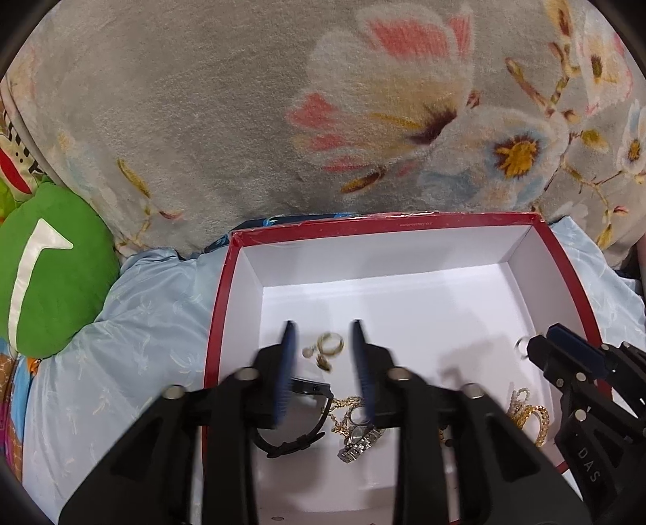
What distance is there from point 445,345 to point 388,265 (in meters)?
0.10

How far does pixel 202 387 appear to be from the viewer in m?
0.22

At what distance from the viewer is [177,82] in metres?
0.15

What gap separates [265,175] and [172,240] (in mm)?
203

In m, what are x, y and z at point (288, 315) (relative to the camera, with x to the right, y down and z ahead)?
(-0.036, 0.055, 0.253)

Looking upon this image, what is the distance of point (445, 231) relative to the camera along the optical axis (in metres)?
0.21

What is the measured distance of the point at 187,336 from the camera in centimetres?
25.5

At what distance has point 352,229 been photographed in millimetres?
211

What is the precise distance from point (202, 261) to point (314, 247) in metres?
0.19

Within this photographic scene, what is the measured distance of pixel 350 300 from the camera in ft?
0.84

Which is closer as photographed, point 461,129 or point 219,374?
point 219,374

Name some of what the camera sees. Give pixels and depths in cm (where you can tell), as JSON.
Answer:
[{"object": "grey floral blanket", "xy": [323, 100], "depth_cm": 18.5}, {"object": "green cushion", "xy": [49, 263]}, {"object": "gold chain", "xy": [345, 407]}, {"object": "gold hoop earring", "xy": [330, 347]}, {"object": "black band", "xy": [296, 437]}, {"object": "silver watch", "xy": [357, 442], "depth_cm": 16.9}]

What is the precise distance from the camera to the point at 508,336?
0.688 feet

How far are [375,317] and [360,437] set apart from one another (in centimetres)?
12.0

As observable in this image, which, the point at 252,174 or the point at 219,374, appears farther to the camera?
the point at 252,174

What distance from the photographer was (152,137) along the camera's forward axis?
20.0 centimetres

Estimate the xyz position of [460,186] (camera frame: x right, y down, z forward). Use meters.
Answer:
(0.170, -0.093, 0.264)

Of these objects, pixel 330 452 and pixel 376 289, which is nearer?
pixel 330 452
